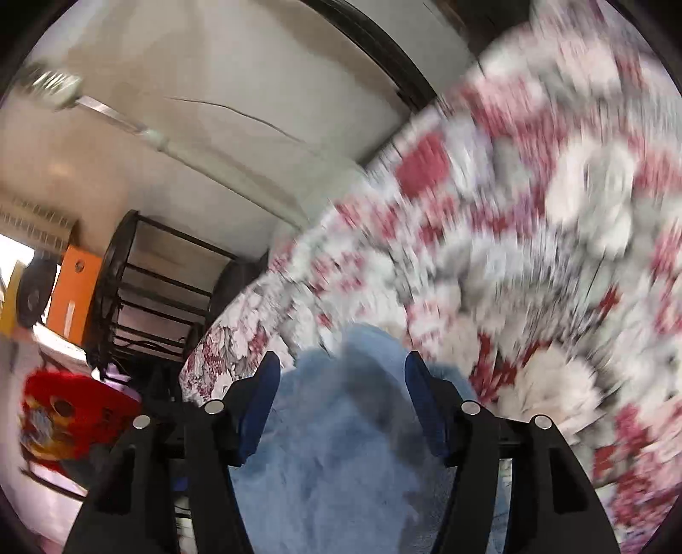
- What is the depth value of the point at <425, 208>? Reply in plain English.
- Relative to the camera, the point at <425, 208> sits at a depth of 0.202 m.
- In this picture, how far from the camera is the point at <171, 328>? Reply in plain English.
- The distance between the lens and the point at <171, 328> is 1.027 m.
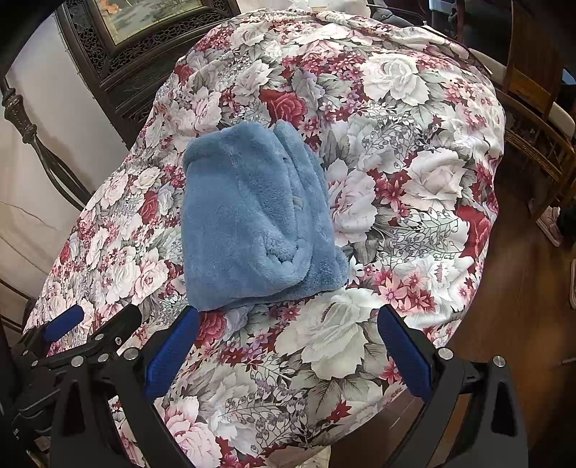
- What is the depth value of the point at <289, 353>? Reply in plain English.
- Relative to the camera, the point at <289, 353> sits at a depth of 0.164 m.
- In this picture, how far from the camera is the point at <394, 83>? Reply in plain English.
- The distance between the lens and the point at <394, 83> is 0.183 m.
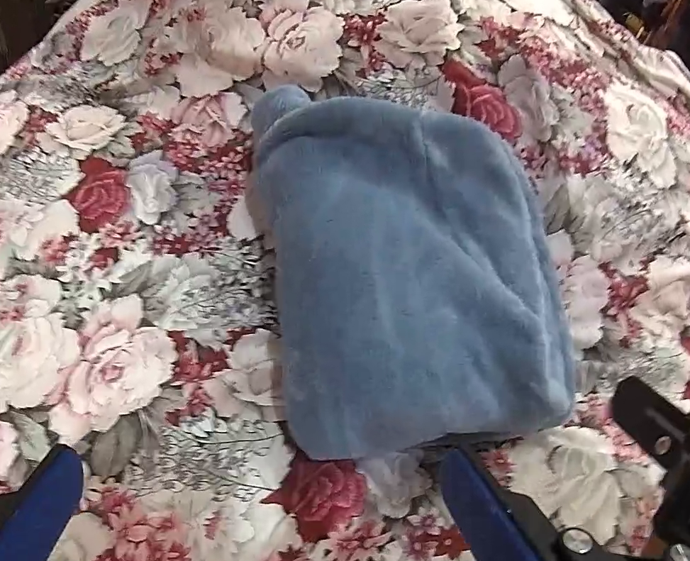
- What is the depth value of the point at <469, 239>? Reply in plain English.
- Relative to the camera, the point at <469, 239> sits at a depth of 0.247 m.
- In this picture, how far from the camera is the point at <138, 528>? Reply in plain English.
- The distance between the lens and the point at <138, 528> is 0.183 m.
